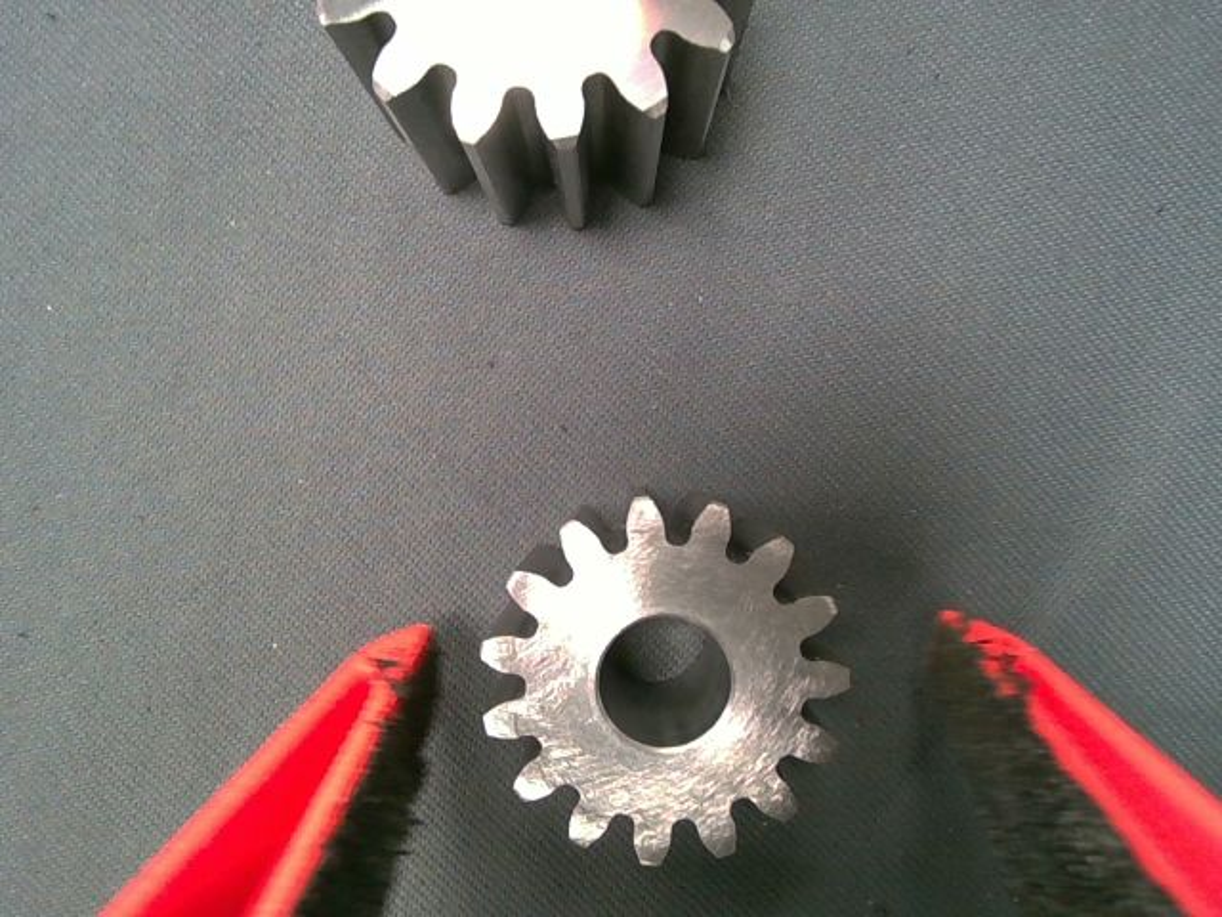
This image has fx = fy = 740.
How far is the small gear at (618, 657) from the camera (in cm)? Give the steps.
True size ~ 3.7 cm
Opposite edges: (516, 601), (809, 761)
Size in the image = sqrt((809 - 516)**2 + (761 - 601)**2) = 334 px
Distance from the camera = focal length * true size / size in the image = 740 * 3.7 / 334 = 8.2 cm
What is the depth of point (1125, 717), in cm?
10.0
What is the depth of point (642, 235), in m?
0.100
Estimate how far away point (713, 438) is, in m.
0.100
